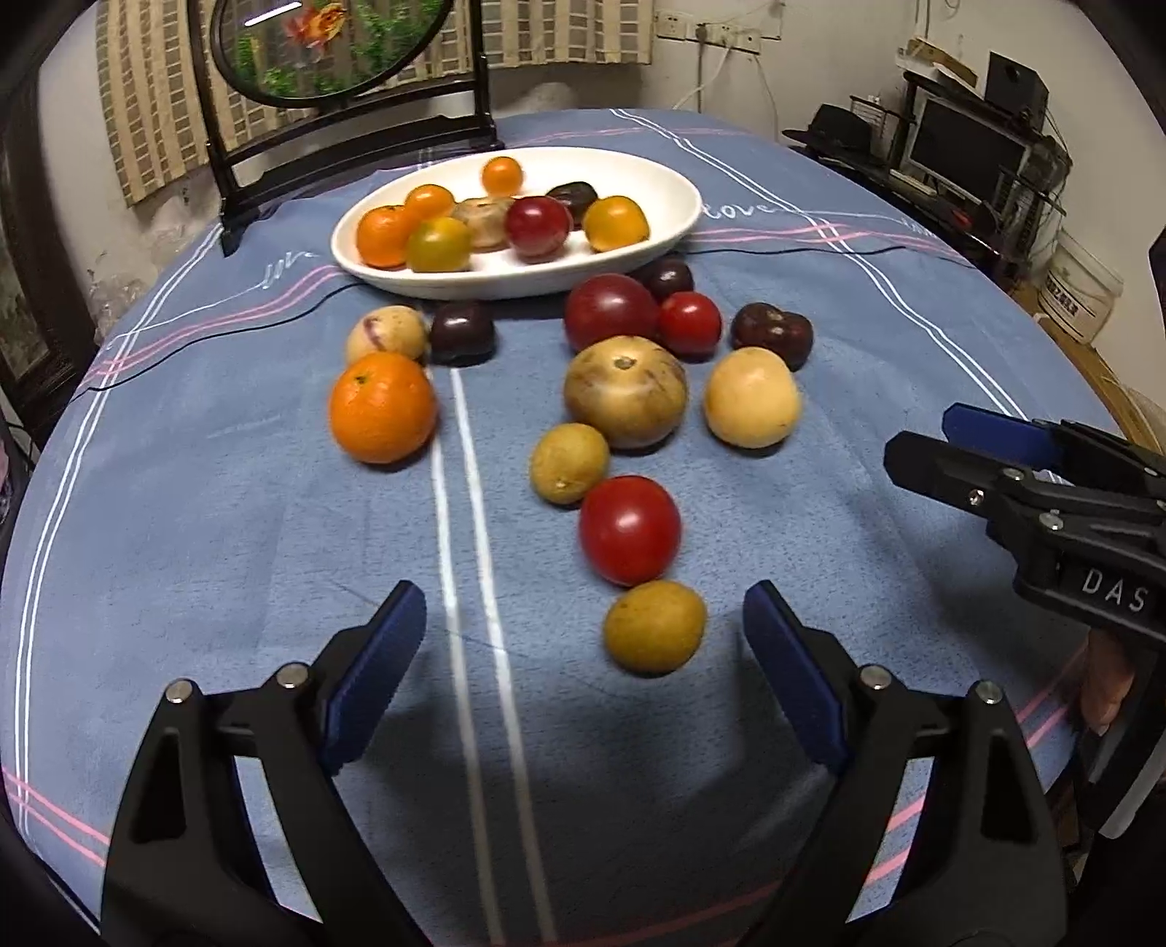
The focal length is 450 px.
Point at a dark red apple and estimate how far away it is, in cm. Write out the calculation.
Location: (609, 304)
Edges: (565, 317), (655, 301)
Apparent size = sqrt((655 - 565)^2 + (317 - 301)^2) = 91 px
Physical size: about 3.9 cm
Depth = focal length * physical size / apparent size = 450 * 3.9 / 91 = 19.3 cm
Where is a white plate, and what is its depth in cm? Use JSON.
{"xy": [670, 202], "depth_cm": 28.3}
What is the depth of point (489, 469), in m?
0.166
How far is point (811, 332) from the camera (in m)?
0.190
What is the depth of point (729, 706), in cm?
11.1
